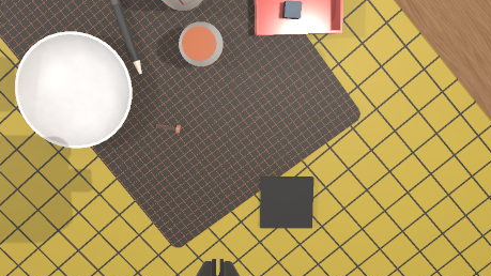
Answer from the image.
The planar move that aligns the end effector with the pen at (126, 33) is 100 millimetres to the left and 54 millimetres up.
The distance from the camera to the cube at (292, 10) is 431 millimetres.
Seen from the hand camera, aiming at the bottle at (200, 44) calls for a shift up.
Relative to my fingers, the bottle at (200, 44) is on my left.
Along the gripper's pointing direction, the pen at (126, 33) lies ahead of the fingertips by 364 millimetres.
The tile at (286, 201) lies ahead of the gripper tips, along the gripper axis, by 357 millimetres.
